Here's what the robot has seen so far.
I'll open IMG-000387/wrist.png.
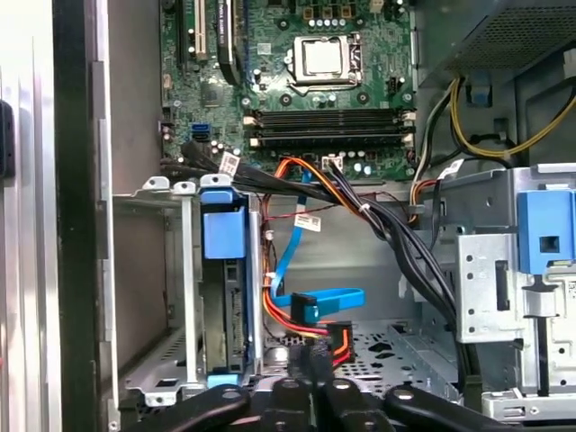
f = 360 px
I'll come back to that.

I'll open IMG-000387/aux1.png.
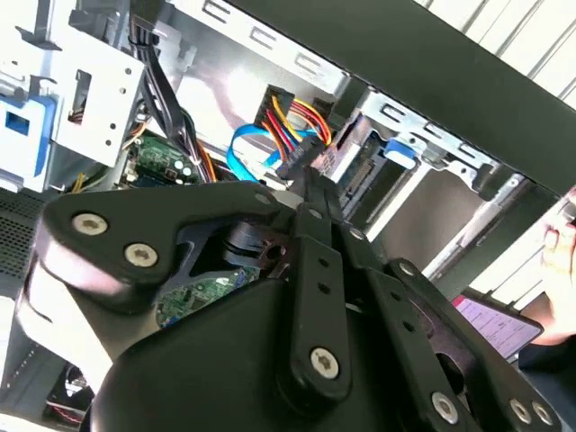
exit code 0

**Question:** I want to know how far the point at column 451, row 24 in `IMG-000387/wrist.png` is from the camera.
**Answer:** 281 millimeters

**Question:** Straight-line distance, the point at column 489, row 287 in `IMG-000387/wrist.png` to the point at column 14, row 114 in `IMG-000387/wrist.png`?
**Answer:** 446 millimeters

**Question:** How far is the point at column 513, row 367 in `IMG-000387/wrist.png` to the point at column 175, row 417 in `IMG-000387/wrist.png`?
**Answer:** 198 millimeters

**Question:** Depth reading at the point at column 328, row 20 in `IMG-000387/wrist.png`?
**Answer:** 338 millimeters

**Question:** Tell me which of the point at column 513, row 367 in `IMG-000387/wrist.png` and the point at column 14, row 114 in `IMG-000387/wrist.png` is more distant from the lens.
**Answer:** the point at column 14, row 114 in `IMG-000387/wrist.png`

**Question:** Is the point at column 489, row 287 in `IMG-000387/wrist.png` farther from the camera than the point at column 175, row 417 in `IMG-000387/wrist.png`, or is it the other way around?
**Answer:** the point at column 489, row 287 in `IMG-000387/wrist.png`

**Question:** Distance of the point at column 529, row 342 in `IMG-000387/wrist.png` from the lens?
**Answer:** 200 millimeters

